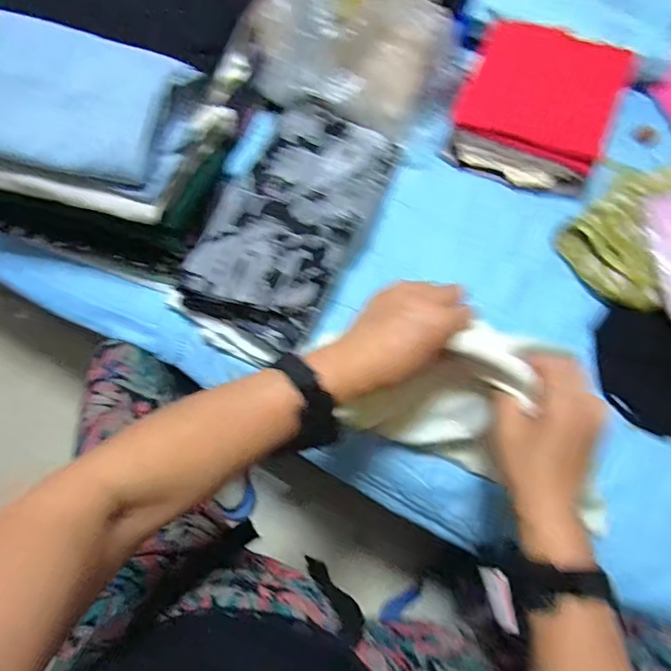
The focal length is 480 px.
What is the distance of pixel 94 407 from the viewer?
1.852ft

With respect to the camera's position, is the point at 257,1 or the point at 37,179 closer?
the point at 37,179

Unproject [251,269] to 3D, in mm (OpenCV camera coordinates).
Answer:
(-97, -72, 531)

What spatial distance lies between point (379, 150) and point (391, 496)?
0.440 metres

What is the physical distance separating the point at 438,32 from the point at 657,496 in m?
0.624

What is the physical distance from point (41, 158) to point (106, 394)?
0.906ft

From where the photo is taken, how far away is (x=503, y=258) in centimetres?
66.1

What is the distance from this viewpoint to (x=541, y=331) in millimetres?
621

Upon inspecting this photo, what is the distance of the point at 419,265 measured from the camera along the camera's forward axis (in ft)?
2.143

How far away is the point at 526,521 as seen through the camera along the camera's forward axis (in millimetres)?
400

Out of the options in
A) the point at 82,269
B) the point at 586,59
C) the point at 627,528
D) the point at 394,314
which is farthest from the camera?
the point at 586,59

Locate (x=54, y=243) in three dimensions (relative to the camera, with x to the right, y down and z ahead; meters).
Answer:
(-0.368, -0.119, 0.590)

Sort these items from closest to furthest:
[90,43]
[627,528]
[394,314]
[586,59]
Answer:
[394,314] → [90,43] → [627,528] → [586,59]

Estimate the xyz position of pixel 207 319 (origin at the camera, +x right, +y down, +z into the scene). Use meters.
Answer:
(-0.162, -0.020, 0.580)

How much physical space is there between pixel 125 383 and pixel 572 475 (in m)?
0.484

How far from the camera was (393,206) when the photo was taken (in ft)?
2.188

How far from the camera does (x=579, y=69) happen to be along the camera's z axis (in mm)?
698

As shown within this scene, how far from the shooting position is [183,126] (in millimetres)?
523

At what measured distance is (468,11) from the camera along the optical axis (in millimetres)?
743

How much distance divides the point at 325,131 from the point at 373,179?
0.314 feet

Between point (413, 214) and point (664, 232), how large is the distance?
298 millimetres

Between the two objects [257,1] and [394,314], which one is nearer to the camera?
[394,314]

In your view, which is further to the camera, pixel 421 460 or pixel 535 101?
pixel 535 101
